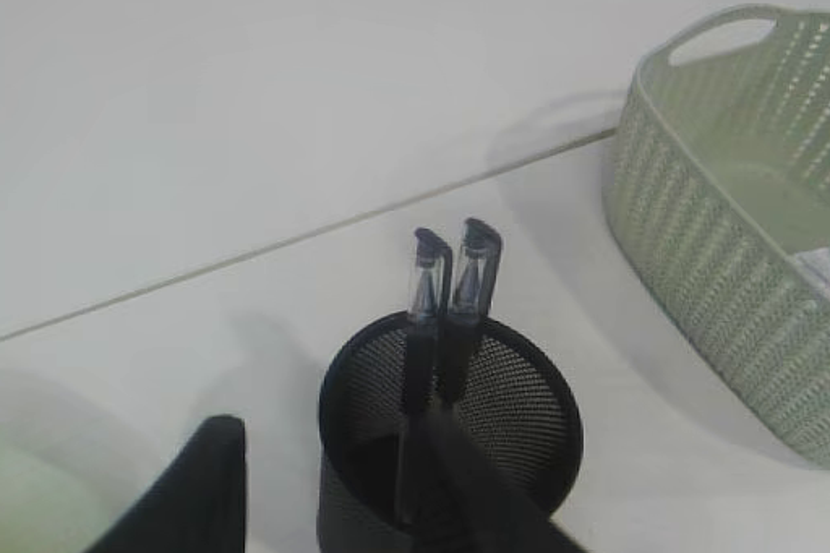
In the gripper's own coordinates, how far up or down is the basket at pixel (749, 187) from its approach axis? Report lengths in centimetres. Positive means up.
-5.1
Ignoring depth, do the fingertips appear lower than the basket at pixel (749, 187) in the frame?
yes
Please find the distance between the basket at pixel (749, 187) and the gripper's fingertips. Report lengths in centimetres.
42.1
